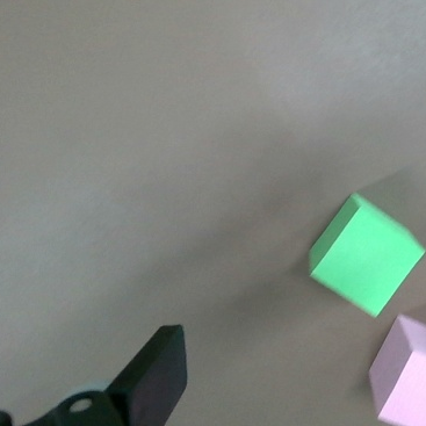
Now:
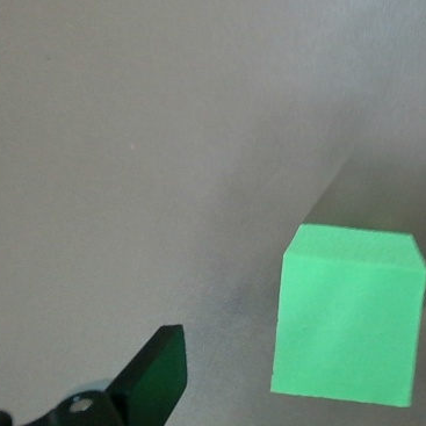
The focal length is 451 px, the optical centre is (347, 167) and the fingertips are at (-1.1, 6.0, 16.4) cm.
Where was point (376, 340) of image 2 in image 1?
[380, 274]
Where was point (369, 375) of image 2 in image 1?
[366, 290]
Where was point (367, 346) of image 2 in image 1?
[374, 275]
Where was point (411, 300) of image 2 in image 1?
[408, 262]
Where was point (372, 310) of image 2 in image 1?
[386, 258]
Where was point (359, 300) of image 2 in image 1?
[383, 250]
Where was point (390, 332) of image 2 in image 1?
[389, 273]
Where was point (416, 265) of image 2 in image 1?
[418, 246]
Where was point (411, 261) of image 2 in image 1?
[415, 244]
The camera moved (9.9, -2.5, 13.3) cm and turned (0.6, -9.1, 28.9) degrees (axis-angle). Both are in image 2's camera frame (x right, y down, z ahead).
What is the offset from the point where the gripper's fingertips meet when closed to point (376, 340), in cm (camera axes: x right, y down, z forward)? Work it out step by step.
In image 1: (380, 274)
Lens distortion: small
With the camera's turn undone = (380, 274) rotated by (-0.6, 9.1, -28.9) degrees = (502, 234)
Shift in x = 502 - 376 = 126 px
Pixels from centre = 502 - 347 = 155 px
Depth = (focal length × move right - pixels from centre × move ahead) / shift = (451 × 9.9 - 155 × 13.3) / 126 = (4464.9 - 2061.5) / 126 = 2403.4 / 126 = 19.1 cm
Right of the camera = (x - centre x) × depth / focal length = (376 - 347) × 19.1 / 451 = 1.2 cm
Down from the camera = (y - centre y) × depth / focal length = (340 - 167) × 19.1 / 451 = 7.3 cm
From the fingertips = (right, down, depth) - fingertips = (1.2, 7.3, 19.1) - (-1.1, 6.0, 16.4) = (2.3, 1.3, 2.7) cm
If I closed now, would that point be between the fingertips? no
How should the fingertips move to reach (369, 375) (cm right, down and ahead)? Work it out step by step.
In image 1: (366, 290)
Lens distortion: small
With the camera's turn undone = (366, 290) rotated by (-0.6, 9.1, -28.9) degrees = (497, 255)
Shift in x = 497 - 369 = 128 px
Pixels from centre = 497 - 347 = 150 px
Depth = (focal length × move right - pixels from centre × move ahead) / shift = (451 × 9.9 - 150 × 13.3) / 128 = (4464.9 - 1995) / 128 = 2469.9 / 128 = 19.3 cm
Right of the camera = (x - centre x) × depth / focal length = (369 - 347) × 19.3 / 451 = 0.9 cm
Down from the camera = (y - centre y) × depth / focal length = (375 - 167) × 19.3 / 451 = 8.9 cm
From the fingertips = (right, down, depth) - fingertips = (0.9, 8.9, 19.3) - (-1.1, 6.0, 16.4) = (2.0, 2.9, 2.9) cm
If I closed now, would that point be between the fingertips? no
